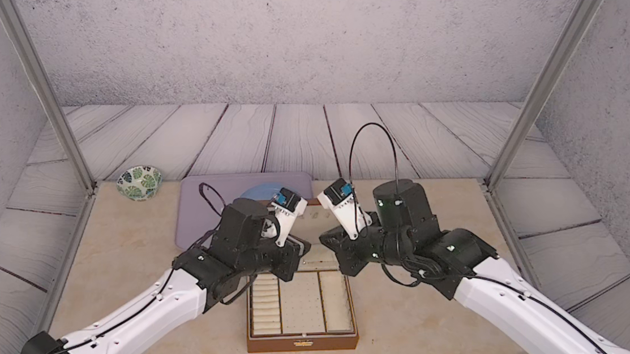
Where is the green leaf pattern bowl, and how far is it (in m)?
(138, 182), 1.218 m
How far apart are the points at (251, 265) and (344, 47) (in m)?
0.583
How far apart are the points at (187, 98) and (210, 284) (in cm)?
64.1
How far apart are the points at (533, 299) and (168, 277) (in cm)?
43.2
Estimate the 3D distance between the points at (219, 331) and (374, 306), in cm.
35.5
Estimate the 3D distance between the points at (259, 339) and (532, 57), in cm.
88.6
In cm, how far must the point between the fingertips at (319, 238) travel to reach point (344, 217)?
10.7
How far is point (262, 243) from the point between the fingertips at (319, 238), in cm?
14.0
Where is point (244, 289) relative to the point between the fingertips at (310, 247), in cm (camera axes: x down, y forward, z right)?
6.5, -7.3, -11.9
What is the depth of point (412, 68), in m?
1.005
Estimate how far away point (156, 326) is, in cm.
51.3
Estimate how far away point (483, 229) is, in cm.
113.0
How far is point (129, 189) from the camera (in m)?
1.201
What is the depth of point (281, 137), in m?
1.151
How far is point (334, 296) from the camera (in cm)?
94.7
